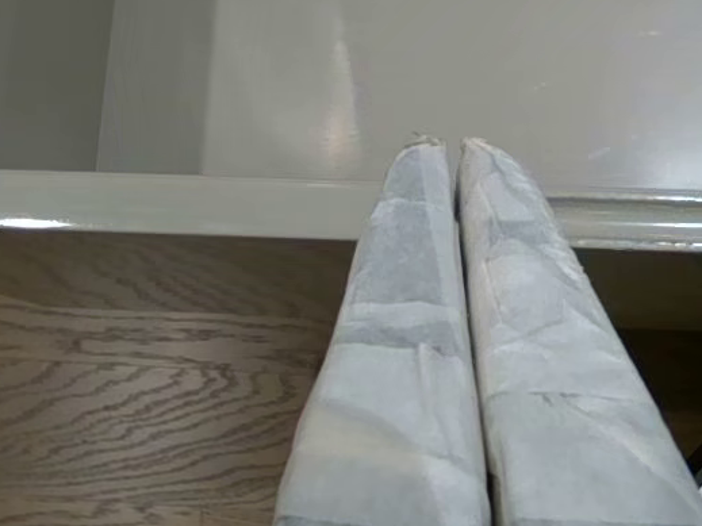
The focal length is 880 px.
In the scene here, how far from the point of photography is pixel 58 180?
0.268m

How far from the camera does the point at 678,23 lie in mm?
471

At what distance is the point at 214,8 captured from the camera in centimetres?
49.1

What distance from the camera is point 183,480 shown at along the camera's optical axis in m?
0.818

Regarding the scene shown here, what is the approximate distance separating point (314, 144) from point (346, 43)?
0.061m

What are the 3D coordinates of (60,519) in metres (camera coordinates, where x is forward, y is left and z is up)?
(0.820, 0.264, -0.233)

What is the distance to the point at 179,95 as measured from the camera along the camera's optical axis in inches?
18.97

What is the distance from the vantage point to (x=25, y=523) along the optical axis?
82.2cm

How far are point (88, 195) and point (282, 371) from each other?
1.911 feet

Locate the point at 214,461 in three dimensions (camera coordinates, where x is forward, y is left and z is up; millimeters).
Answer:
(820, 124, -180)

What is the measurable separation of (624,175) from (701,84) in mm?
67

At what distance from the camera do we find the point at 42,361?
853 millimetres

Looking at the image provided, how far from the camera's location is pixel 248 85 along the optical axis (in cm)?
48.1

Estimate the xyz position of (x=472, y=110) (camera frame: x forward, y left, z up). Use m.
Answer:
(0.470, -0.066, 0.083)

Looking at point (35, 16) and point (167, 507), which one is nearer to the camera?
point (35, 16)

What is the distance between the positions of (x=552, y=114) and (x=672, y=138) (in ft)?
0.213

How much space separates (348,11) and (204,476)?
0.490 m

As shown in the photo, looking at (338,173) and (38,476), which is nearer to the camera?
(338,173)

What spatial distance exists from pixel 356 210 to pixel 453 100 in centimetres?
23.3

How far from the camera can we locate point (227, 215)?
0.260 meters
